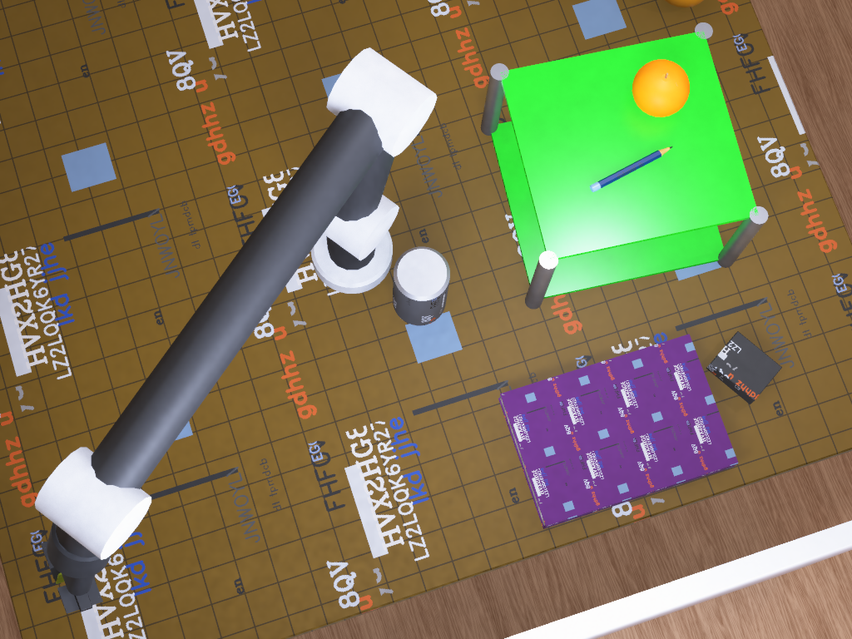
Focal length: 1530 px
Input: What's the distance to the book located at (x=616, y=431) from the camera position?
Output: Approximately 6.0 ft.
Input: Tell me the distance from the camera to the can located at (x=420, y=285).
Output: Approximately 5.8 ft.
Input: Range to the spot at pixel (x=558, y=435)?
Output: Approximately 6.0 ft.
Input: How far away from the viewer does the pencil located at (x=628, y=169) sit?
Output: Approximately 5.7 ft.
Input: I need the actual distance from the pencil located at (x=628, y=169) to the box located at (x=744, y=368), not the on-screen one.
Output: Approximately 1.0 ft.
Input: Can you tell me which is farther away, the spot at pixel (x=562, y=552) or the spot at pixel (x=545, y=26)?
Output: The spot at pixel (x=562, y=552).
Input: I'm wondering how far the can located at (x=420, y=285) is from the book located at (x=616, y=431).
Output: Approximately 1.0 ft.
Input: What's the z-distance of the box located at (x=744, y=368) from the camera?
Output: Approximately 6.1 ft.
